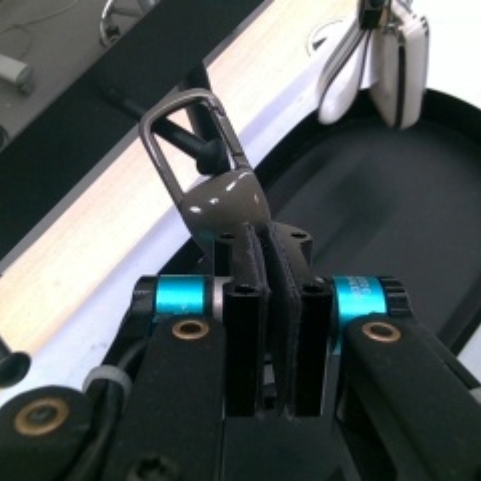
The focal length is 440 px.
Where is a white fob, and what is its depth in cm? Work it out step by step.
Position in the image: (393, 61)
Endpoints: (373, 64), (425, 64)
Size in pixels = 425 − 373 = 52 px
True size ≈ 2.5 cm
Distance from the camera = focal length × true size / size in pixels = 440 × 2.5 / 52 = 21.2 cm
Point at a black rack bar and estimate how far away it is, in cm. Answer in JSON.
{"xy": [33, 181], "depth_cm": 11.6}
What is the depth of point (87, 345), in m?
0.291
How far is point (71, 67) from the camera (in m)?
1.315
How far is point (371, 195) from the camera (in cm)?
28.6
